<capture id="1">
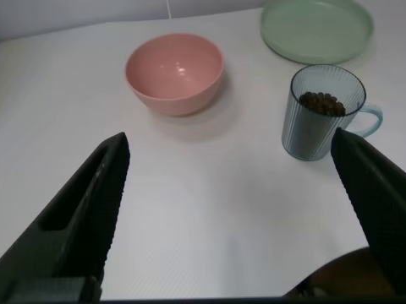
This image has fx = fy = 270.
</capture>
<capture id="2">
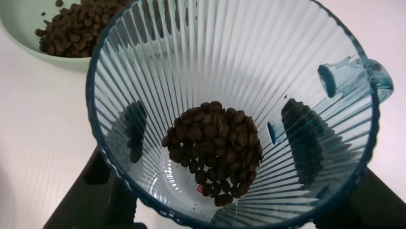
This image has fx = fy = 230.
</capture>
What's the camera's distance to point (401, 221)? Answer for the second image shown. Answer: 0.065 m
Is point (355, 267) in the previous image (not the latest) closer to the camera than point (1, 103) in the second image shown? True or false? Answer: False
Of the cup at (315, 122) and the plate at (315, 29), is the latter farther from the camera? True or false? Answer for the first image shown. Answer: True
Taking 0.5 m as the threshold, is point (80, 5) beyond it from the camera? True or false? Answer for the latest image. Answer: False
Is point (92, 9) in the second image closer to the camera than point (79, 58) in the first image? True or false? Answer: True
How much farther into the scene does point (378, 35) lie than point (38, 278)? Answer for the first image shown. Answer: 0.448 m
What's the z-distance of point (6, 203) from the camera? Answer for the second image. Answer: 0.170 m
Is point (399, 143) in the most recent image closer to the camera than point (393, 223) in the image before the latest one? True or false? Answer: False
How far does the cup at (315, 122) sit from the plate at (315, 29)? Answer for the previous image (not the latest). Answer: 0.309 m
